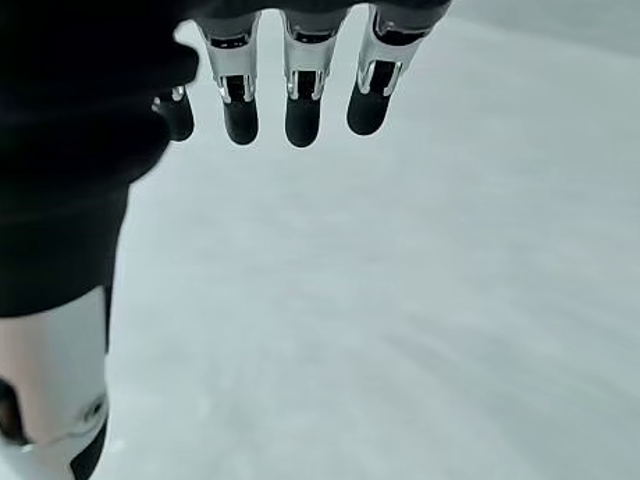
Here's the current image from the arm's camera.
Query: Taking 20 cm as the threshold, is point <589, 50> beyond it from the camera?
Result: Yes.
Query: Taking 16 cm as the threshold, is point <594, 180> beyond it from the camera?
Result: Yes.
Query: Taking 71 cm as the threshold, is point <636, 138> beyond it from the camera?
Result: No.
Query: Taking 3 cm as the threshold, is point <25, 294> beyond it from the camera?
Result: Yes.
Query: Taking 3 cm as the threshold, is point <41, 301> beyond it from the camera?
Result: Yes.
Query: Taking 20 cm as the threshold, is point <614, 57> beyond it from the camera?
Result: Yes.
